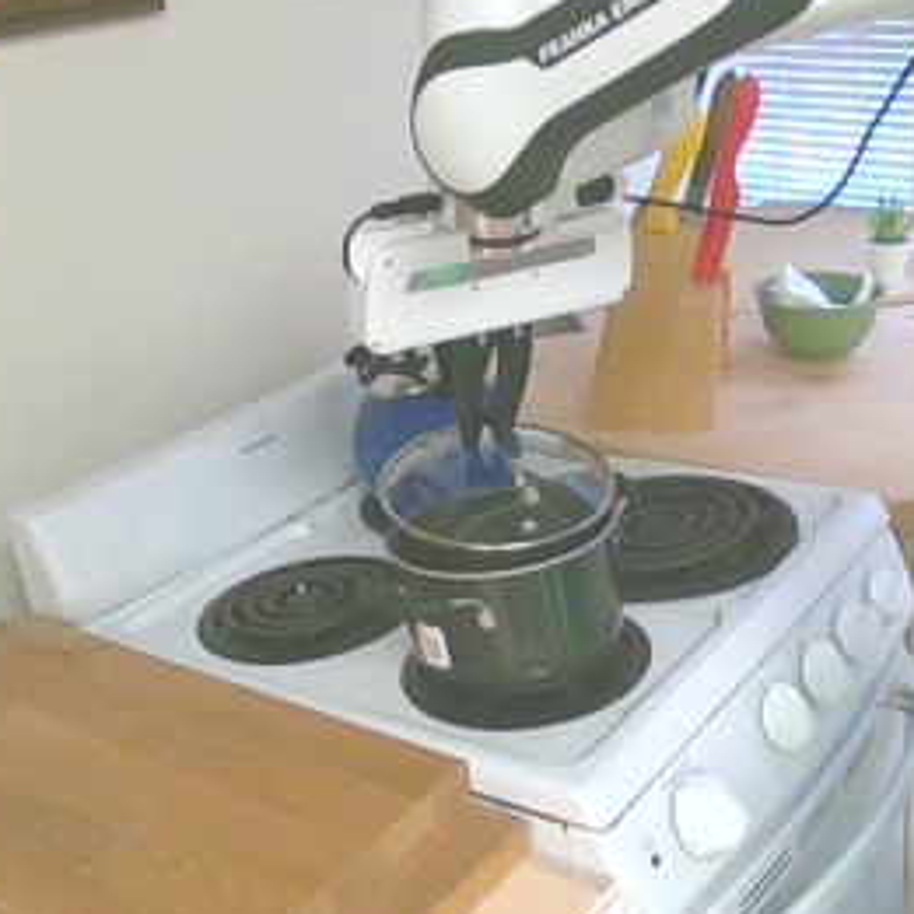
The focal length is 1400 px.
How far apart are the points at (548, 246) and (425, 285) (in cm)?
9.1
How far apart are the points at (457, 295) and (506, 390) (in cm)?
9.1
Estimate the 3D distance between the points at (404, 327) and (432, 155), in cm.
17.7
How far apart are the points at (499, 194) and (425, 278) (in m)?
0.17
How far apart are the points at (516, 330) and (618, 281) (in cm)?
7.9
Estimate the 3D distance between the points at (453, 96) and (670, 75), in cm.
12.3
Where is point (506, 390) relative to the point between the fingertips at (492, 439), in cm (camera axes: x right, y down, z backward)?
1.0, -3.3, 2.9
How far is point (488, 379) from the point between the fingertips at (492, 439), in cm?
5.6
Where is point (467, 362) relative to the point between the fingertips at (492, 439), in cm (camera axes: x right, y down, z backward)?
-1.6, -5.1, 4.9
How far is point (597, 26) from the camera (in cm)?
67.0
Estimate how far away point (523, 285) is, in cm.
93.4
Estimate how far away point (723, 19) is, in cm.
63.5
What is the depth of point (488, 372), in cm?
96.3
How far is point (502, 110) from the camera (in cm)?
71.3
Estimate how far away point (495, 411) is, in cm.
98.2
